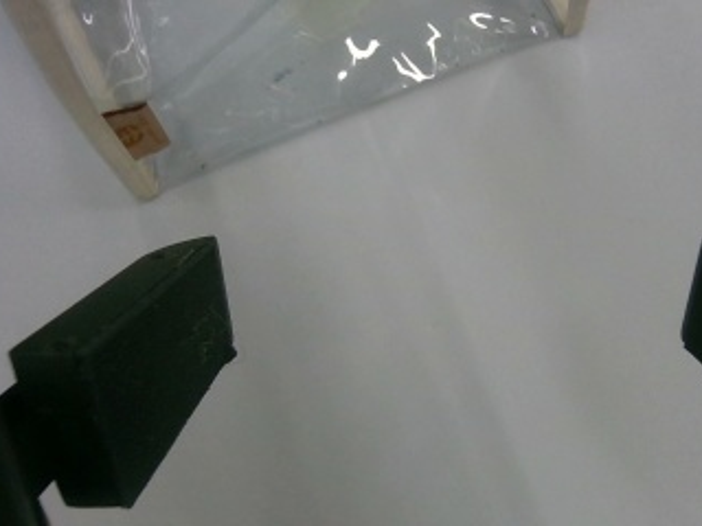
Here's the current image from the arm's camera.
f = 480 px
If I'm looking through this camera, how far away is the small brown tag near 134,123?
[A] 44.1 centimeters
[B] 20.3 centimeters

[B] 20.3 centimeters

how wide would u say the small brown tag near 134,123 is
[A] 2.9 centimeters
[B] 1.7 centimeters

[B] 1.7 centimeters

